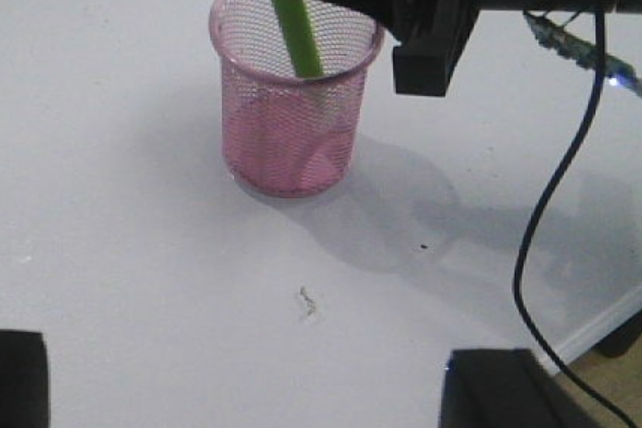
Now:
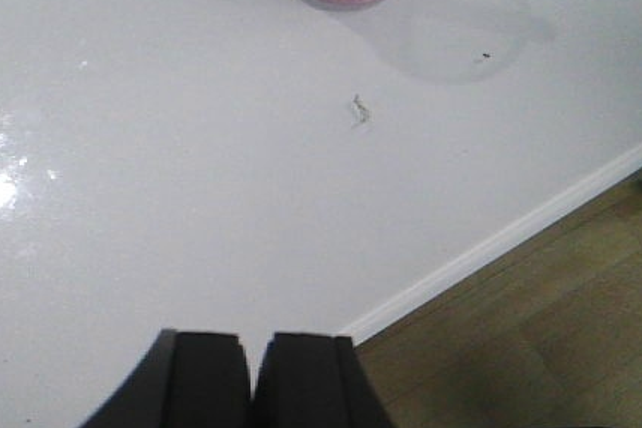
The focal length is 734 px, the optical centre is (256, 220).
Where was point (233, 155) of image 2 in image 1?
[180, 351]
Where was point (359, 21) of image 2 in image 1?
[301, 214]
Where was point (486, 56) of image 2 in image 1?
[424, 247]
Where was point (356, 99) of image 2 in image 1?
[302, 291]
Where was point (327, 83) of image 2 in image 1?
[273, 275]
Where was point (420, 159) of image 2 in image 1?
[367, 351]
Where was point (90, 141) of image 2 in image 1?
hidden
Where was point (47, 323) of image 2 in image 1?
out of view
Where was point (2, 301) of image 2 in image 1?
out of view
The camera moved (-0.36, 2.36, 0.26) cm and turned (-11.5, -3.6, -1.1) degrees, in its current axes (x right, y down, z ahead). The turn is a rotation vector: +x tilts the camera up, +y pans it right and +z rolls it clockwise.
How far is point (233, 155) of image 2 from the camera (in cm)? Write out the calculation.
In image 1: (180, 351)
Lens distortion: small
Corrected for the turn = (180, 351) rotated by (11.5, 3.6, 1.1) degrees = (226, 201)
Parallax in y = 201 - 155 = 46 px
Pixels from centre = 201 - 220 = -19 px
Depth = (focal length * move down - pixels from centre * move ahead) / parallax = (734 * 2.36 - (-19) * 0.26) / 46 = (1732.24 - (-4.94)) / 46 = 1737.18 / 46 = 37.8 cm
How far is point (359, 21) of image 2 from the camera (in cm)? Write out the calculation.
In image 1: (301, 214)
Lens distortion: small
Corrected for the turn = (301, 214) rotated by (11.5, 3.6, 1.1) degrees = (351, 65)
Parallax in y = 65 - 21 = 44 px
Pixels from centre = 65 - 220 = -155 px
Depth = (focal length * move down - pixels from centre * move ahead) / parallax = (734 * 2.36 - (-155) * 0.26) / 44 = (1732.24 - (-40.3)) / 44 = 1772.54 / 44 = 40.3 cm
